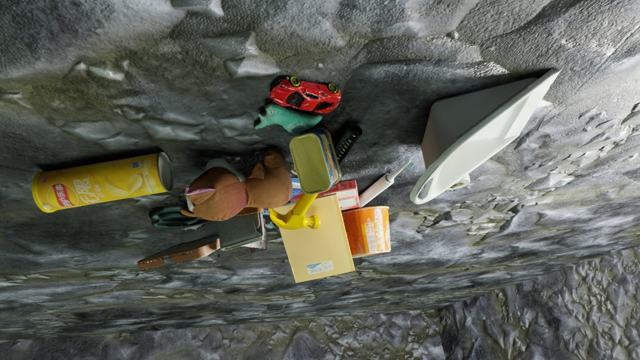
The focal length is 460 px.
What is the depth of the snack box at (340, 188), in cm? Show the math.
Edge pixels: (290, 202), (358, 190)
Real size parallel to the image plane ≈ 15.5 cm
Size in pixels = √((358 − 290)² + (202 − 190)²) = 69 px
Distance = focal length × real size ÷ size in pixels = 460 × 15.5 ÷ 69 = 103.3 cm
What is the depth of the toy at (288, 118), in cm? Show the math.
Edge pixels: (258, 114), (319, 122)
Real size parallel to the image plane ≈ 9.7 cm
Size in pixels = √((319 − 258)² + (122 − 114)²) = 62 px
Distance = focal length × real size ÷ size in pixels = 460 × 9.7 ÷ 62 = 72.0 cm
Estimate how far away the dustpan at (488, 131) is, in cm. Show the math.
Edge pixels: (415, 204), (556, 69)
Real size parallel to the image plane ≈ 34.0 cm
Size in pixels = √((556 − 415)² + (204 − 69)²) = 195 px
Distance = focal length × real size ÷ size in pixels = 460 × 34.0 ÷ 195 = 80.2 cm
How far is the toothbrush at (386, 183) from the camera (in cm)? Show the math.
Edge pixels: (359, 203), (411, 161)
Real size parallel to the image plane ≈ 14.8 cm
Size in pixels = √((411 − 359)² + (203 − 161)²) = 67 px
Distance = focal length × real size ÷ size in pixels = 460 × 14.8 ÷ 67 = 101.6 cm
